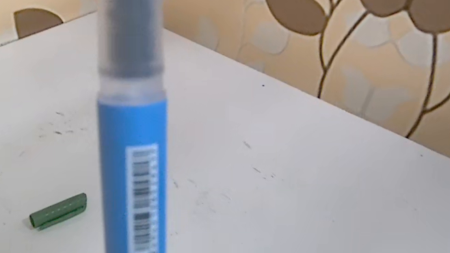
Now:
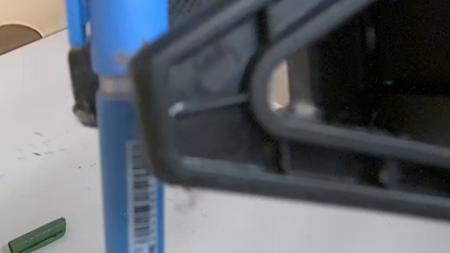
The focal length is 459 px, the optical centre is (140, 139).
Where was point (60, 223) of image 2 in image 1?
[81, 198]
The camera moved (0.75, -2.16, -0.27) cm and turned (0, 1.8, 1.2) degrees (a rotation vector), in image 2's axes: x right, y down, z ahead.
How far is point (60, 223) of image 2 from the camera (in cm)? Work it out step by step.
Same point in image 1: (81, 198)
Lens distortion: small, but non-square pixels can throw off triangulation
Depth by eye ≈ 44.4 cm
